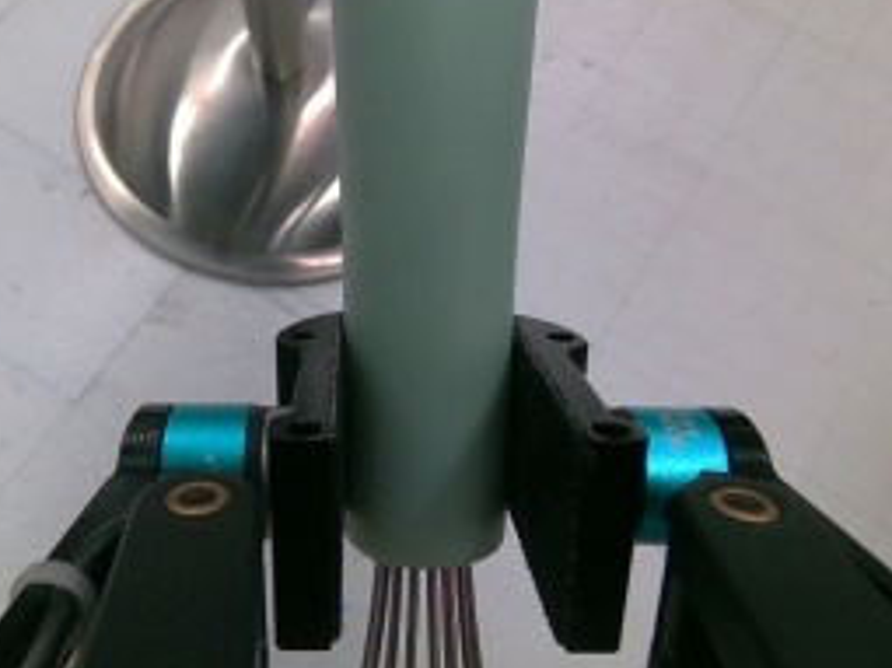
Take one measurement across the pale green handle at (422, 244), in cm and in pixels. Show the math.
Physical size ≈ 2.0 cm
Edge pixels: (344, 244), (515, 244)
Size in the image = 515 − 344 = 171 px
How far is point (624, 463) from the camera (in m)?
0.07
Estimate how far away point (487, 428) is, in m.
0.10
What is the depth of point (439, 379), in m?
0.09
